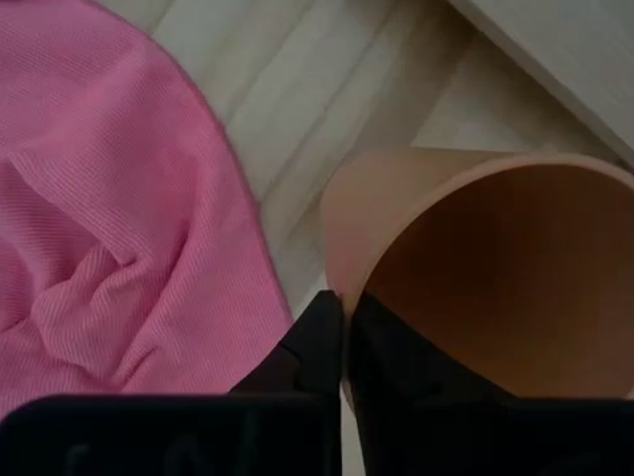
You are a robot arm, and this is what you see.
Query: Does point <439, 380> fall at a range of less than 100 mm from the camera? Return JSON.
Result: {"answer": true}
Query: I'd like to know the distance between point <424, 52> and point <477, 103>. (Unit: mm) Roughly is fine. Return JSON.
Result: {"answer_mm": 42}
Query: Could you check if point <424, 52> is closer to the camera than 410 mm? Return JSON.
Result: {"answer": true}
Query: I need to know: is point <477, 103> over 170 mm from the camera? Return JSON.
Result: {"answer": true}
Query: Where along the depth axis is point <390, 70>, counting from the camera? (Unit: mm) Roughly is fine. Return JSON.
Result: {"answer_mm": 237}
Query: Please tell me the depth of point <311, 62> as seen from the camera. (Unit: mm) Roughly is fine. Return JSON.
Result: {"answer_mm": 231}
